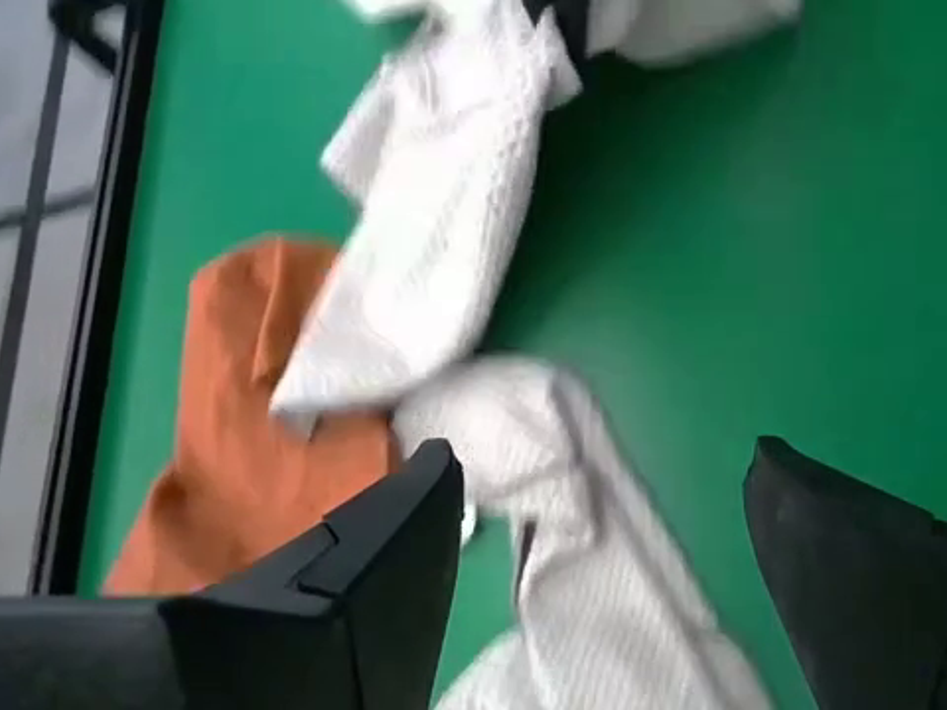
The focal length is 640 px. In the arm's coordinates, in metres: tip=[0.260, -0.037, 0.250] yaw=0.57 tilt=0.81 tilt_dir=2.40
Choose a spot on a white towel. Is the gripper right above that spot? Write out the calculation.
White towel: pixel (557, 474)
Where the gripper would land: (692, 588)
Gap right in the image ≈ -0.059 m
Gap up in the image ≈ 0.054 m
Image right, in the arm's axes = (cos(yaw), sin(yaw)) = (cos(0.57), sin(0.57)) = (0.842, 0.540)
Image up, in the arm's axes = (-sin(yaw), cos(yaw)) = (-0.540, 0.842)
Move = gap right · image right + gap up · image up = -0.059 · (0.842, 0.540) + 0.054 · (-0.540, 0.842) = (-0.079, 0.014) m
New position = tip + move = (0.260, -0.037) + (-0.079, 0.014) = (0.181, -0.023) m
Distance to move = √((-0.079)² + 0.014²) = 0.080 m
Lined up (within 0.02 m)? 0.080 ≥ 0.02, so no
